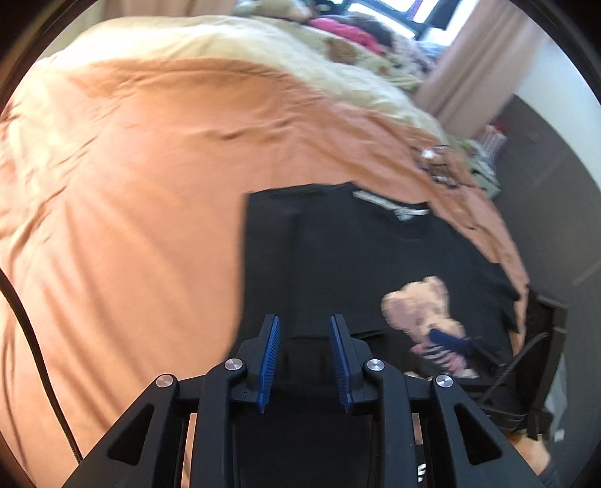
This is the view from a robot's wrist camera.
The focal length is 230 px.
> Given 40 mm, is the point at x=372, y=398 nearer the camera than that? Reply YES or NO.
NO
> Given 610 mm, is the orange bedsheet at x=150, y=168 nearer the camera than that? Reply YES or NO.
YES
> Given 81 mm, is the point at x=213, y=388 nearer the camera than that? Reply YES or NO.
YES
> Given 100 mm, is the point at x=325, y=232 nearer the camera than that? Reply YES or NO.
NO
> Given 500 mm, is the point at x=258, y=236 nearer the camera than that? Reply YES or NO.
YES
> Given 240 mm, is the point at x=227, y=104 nearer the camera than that? Reply YES or NO.
NO
> Looking at this photo, what's the depth of the point at x=308, y=156? Measure in mm. Number only.
364
